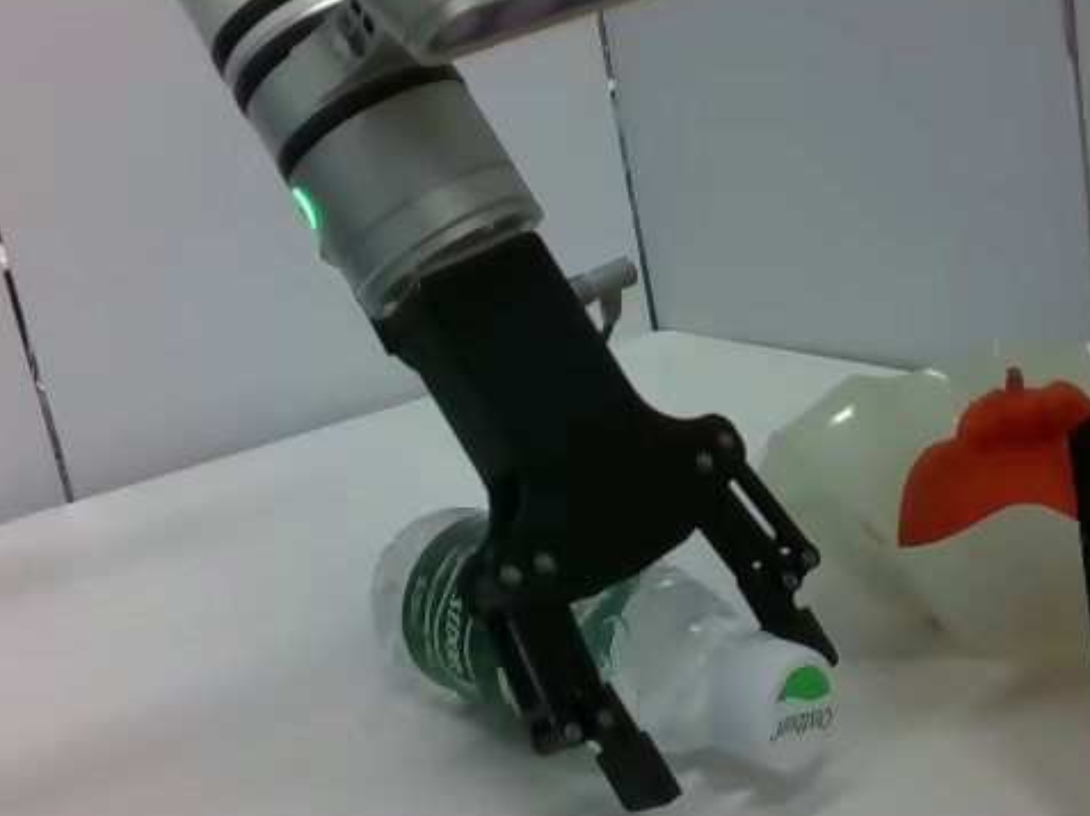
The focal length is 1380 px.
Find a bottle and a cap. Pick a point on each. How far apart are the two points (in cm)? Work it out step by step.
Bottle: pixel (702, 680), depth ≈ 37.9 cm
Cap: pixel (768, 709), depth ≈ 36.1 cm
Offset in the image plane ≈ 1.7 cm
Depth offset = 37.9 − 36.1 = 1.8 cm
Straight-line distance = √(offset in the image plane² + depth offset²) = √(1.7² + 1.8²) = 2.5 cm
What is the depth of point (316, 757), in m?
0.456
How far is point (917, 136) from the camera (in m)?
0.735
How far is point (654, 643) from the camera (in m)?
0.397
